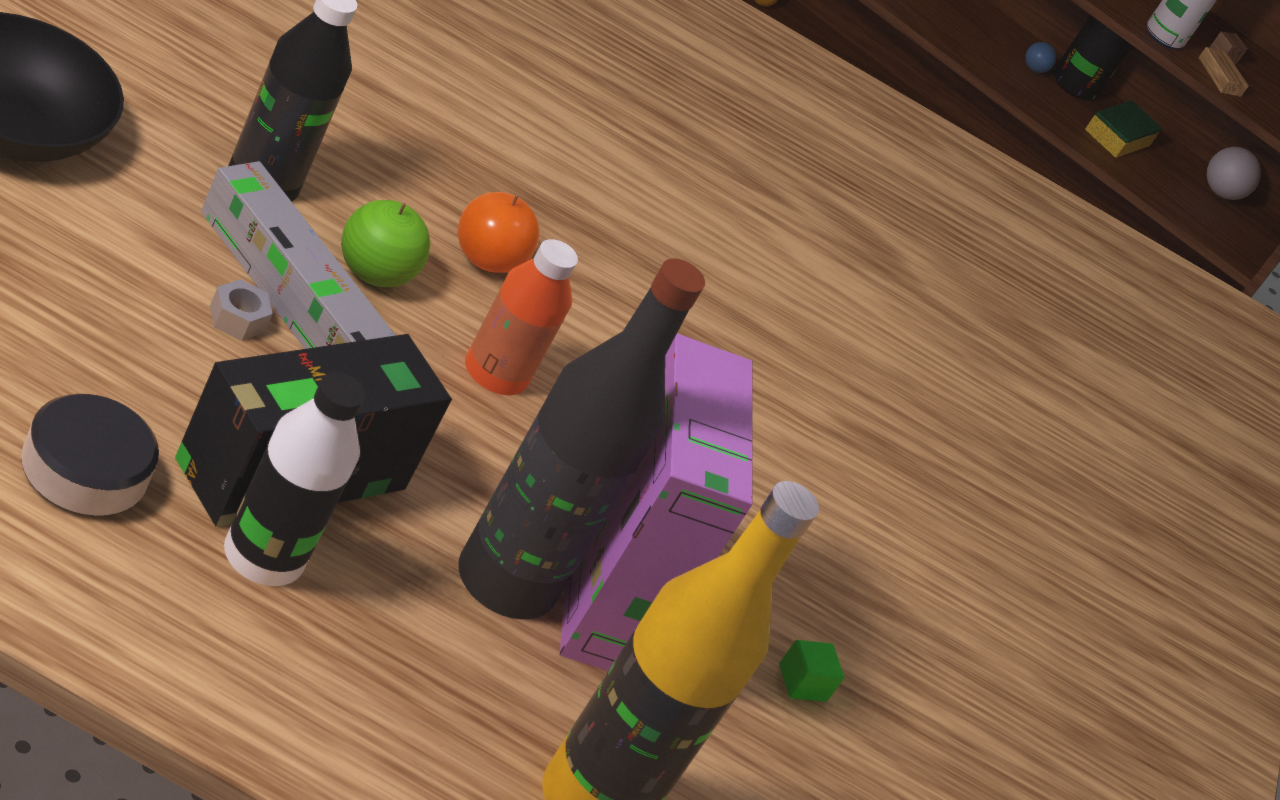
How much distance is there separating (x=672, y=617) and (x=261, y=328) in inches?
18.48

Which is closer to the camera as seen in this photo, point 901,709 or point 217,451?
point 217,451

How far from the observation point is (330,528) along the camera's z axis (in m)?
1.65

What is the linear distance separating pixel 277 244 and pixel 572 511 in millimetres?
340

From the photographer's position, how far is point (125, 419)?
1.59 meters

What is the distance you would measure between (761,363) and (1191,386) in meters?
0.49

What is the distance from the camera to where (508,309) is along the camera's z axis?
5.819 feet

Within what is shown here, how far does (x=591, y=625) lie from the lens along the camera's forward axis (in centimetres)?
163.1

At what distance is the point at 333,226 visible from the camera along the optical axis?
187.8cm

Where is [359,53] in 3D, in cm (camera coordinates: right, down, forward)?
(-24.2, -29.9, 205.7)

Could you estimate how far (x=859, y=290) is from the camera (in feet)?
6.95

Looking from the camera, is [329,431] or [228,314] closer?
[329,431]

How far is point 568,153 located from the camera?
2.08m

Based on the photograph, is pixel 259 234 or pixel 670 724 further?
pixel 259 234

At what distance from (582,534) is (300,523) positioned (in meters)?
0.19

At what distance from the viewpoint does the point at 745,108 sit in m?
2.25

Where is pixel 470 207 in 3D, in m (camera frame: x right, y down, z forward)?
(-0.135, -0.153, 1.894)
